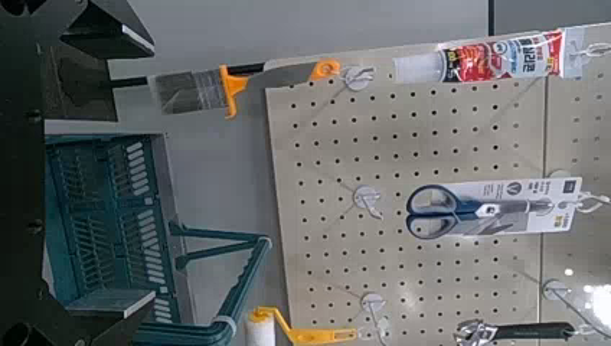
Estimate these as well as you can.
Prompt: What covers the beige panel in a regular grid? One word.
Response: holes

Prompt: Which one is closer up, the crate seen at [101, 216] or the spot at pixel [320, 253]? Format: JSON
Response: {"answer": "crate seen at [101, 216]"}

Prompt: farther from camera: the blue scissors seen at [450, 209] or the spot at pixel [340, 116]? Format: JSON
Response: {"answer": "spot at pixel [340, 116]"}

Prompt: As seen in the photo, which lies farther from the camera: the spot at pixel [219, 224] or the spot at pixel [79, 296]? Format: JSON
Response: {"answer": "spot at pixel [219, 224]"}

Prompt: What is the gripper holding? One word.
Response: nothing

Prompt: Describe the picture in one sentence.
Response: A sideways view of a beige pegboard with blue-handled scissors, a red and white tube and other tools hanging on hooks, beside a teal basket and dark gripper parts.

Prompt: Next: the spot at pixel [213, 235] or the spot at pixel [467, 149], which is closer to the camera? Format: JSON
Response: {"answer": "spot at pixel [213, 235]"}

